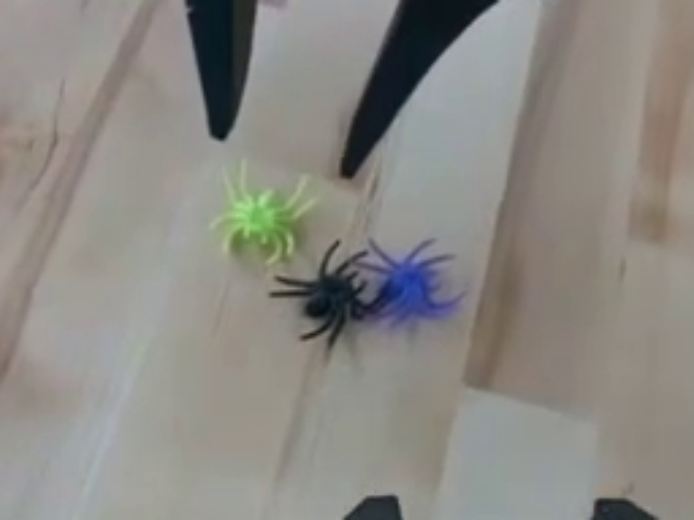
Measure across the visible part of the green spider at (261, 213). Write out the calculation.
Physical span ≈ 2.2 cm
Opposite edges: (228, 202), (297, 225)
Apparent span = √((297 - 228)² + (225 - 202)²) = 73 px
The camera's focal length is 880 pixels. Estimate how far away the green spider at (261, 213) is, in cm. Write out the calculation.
Distance = focal length × physical span / apparent span = 880 × 2.2 / 73 = 26.5 cm
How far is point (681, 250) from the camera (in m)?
0.30
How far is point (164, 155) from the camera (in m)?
0.27
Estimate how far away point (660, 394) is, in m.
0.28
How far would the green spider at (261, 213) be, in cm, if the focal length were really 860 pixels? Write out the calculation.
Distance = focal length × physical span / apparent span = 860 × 2.2 / 73 = 25.9 cm
